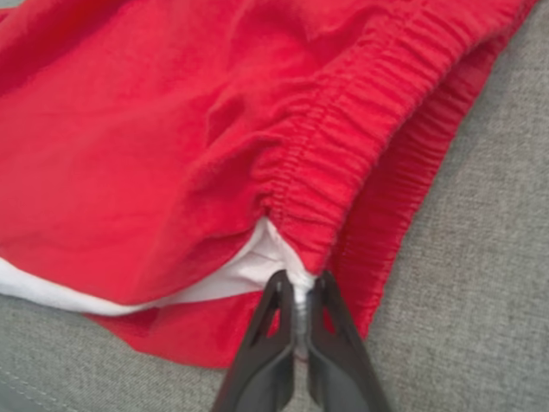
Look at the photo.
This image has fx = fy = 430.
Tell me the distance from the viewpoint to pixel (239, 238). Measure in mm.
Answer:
About 119 millimetres
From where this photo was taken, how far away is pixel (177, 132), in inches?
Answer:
About 5.9 inches
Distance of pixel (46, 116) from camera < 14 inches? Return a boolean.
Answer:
True
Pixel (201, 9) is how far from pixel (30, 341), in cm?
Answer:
About 14.0 centimetres
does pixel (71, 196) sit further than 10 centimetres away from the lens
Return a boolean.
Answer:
True
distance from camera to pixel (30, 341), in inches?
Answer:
About 6.2 inches
